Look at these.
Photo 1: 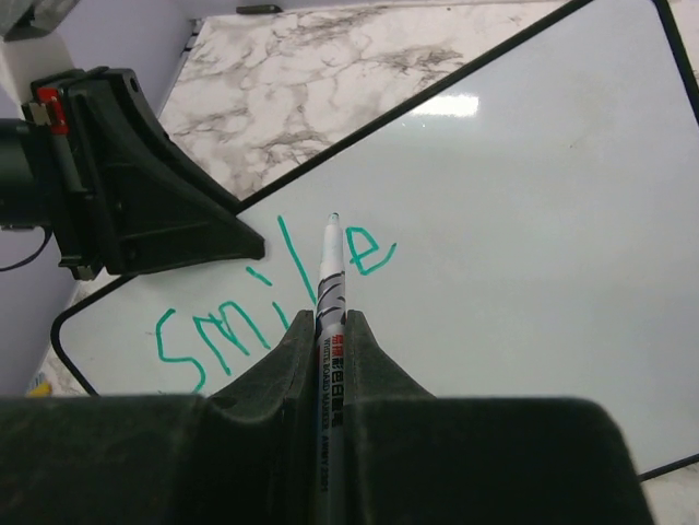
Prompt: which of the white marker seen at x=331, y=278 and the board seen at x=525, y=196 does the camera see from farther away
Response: board

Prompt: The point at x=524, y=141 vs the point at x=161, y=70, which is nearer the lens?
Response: point at x=524, y=141

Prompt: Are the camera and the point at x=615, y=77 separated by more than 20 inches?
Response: no

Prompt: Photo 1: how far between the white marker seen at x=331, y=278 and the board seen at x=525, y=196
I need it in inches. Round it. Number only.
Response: 6

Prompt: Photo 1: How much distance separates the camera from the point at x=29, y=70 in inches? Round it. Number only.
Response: 7

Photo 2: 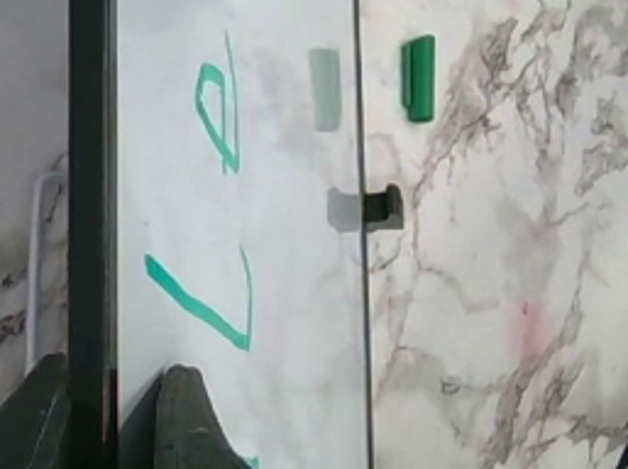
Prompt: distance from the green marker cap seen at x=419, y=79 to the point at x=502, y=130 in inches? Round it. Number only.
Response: 3

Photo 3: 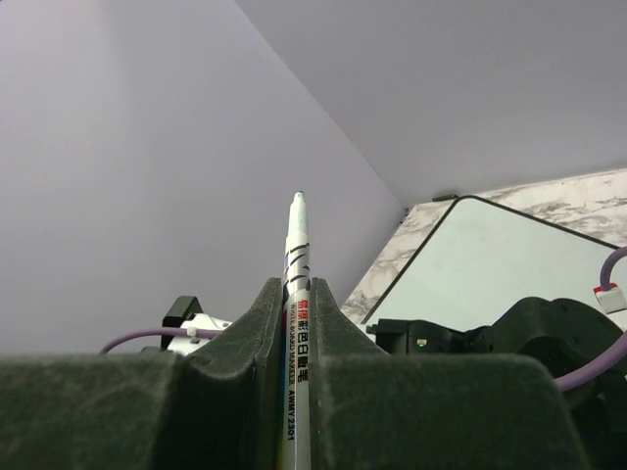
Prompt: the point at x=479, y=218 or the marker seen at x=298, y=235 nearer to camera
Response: marker seen at x=298, y=235

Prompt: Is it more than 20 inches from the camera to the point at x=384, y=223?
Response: yes

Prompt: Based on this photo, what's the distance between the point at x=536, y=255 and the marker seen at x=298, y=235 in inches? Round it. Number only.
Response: 18

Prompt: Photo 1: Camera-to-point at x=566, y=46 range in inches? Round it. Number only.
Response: 9

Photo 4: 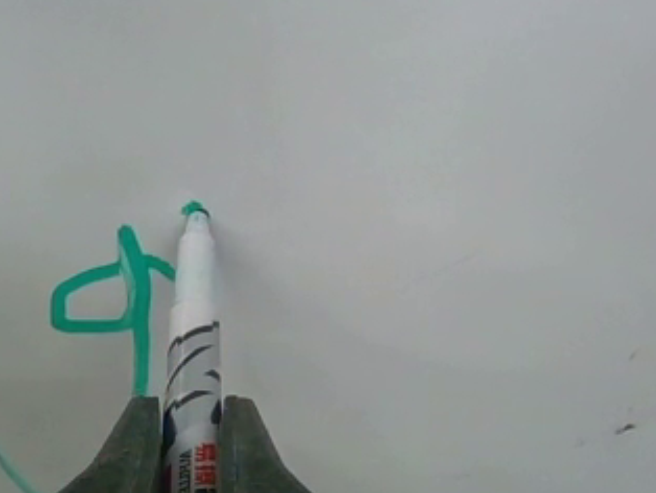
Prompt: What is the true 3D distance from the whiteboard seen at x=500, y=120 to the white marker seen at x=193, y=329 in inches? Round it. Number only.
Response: 3

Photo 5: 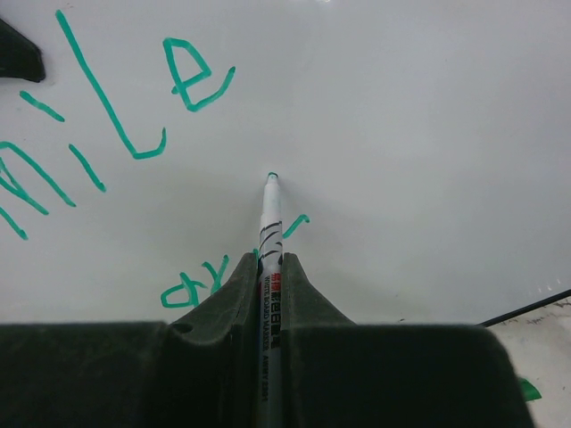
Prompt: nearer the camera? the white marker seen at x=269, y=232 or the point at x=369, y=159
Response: white marker seen at x=269, y=232

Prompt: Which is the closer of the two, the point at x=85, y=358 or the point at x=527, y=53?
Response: point at x=85, y=358

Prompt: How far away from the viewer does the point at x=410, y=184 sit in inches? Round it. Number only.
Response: 8

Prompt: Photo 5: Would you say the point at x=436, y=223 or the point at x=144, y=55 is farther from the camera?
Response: point at x=436, y=223

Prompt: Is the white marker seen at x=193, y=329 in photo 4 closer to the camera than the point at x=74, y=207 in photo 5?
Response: yes

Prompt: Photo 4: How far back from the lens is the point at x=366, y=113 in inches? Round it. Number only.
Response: 7

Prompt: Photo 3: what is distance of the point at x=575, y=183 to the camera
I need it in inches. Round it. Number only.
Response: 28

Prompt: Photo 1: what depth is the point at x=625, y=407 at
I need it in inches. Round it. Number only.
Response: 11

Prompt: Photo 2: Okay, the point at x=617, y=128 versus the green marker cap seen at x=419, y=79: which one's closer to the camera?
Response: green marker cap seen at x=419, y=79

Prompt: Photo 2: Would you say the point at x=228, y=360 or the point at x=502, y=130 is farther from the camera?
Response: point at x=502, y=130

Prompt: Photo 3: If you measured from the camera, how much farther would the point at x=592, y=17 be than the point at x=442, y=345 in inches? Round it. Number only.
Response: 9

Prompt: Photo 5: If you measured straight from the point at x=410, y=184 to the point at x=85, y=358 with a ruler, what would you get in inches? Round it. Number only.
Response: 7

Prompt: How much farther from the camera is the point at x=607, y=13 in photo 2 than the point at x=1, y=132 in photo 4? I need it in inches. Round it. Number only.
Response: 17

